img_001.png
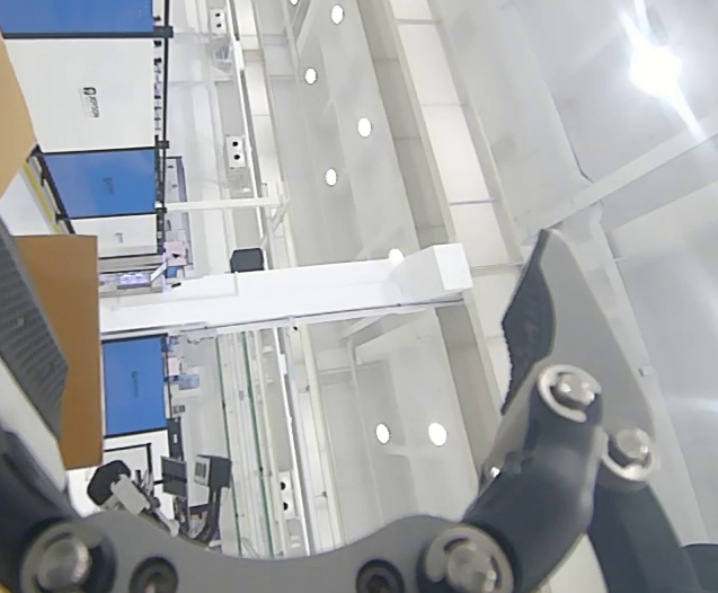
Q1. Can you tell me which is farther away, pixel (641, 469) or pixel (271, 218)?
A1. Pixel (271, 218)

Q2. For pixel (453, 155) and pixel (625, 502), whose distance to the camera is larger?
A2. Pixel (453, 155)

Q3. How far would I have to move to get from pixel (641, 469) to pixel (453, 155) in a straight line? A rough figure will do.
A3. Approx. 5.9 m

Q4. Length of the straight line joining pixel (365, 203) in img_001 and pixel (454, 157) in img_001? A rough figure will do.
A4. Approx. 1.5 m

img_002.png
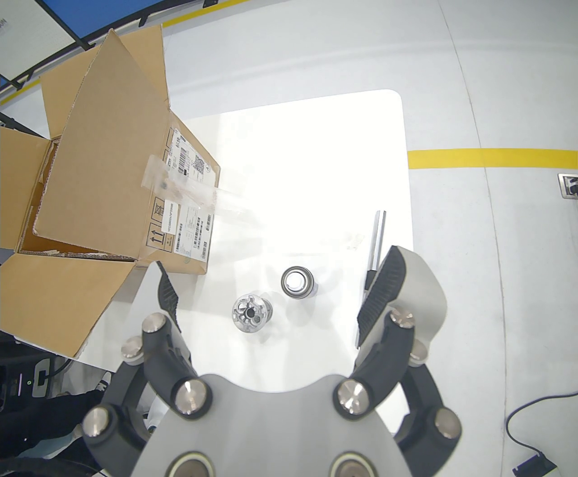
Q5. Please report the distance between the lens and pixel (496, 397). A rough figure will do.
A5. Approx. 0.7 m

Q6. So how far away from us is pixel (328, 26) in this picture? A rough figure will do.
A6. Approx. 1.3 m

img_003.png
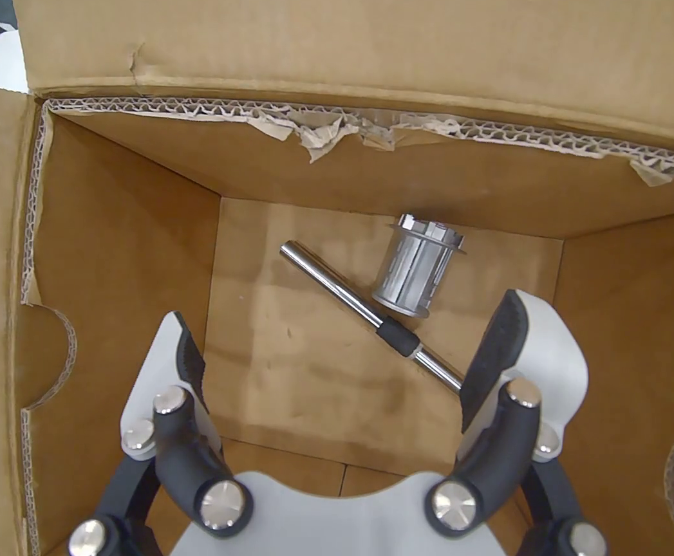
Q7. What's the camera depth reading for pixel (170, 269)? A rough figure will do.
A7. Approx. 0.2 m

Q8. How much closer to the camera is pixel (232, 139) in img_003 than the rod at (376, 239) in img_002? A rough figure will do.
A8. 0.2 m

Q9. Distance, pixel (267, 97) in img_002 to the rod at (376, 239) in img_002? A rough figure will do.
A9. Approx. 1.3 m

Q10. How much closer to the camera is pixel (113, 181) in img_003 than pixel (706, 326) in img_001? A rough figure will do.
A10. 4.2 m

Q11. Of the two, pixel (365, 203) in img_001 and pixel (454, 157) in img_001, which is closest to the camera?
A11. Pixel (454, 157) in img_001

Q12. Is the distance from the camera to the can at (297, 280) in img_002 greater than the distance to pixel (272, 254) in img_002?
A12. No

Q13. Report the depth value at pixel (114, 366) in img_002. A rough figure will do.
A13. Approx. 0.4 m

